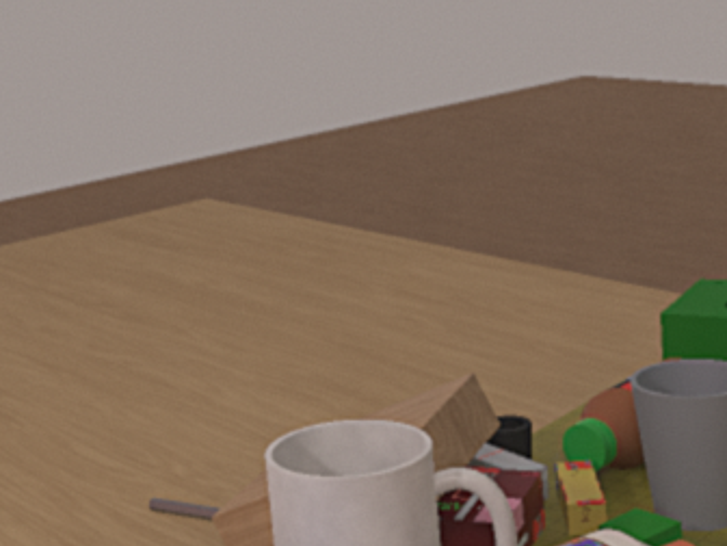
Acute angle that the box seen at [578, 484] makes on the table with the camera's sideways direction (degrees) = 90
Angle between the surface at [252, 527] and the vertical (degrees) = 0
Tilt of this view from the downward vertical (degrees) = 76
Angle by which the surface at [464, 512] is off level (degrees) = 2
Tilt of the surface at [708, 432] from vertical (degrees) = 7
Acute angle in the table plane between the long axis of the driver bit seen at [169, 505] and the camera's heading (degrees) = 59
